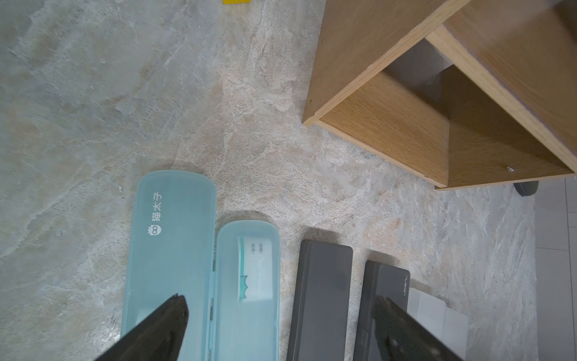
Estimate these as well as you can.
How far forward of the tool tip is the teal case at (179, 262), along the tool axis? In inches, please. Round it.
3 in in the pointing direction.
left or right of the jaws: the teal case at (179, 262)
Left, that's it.
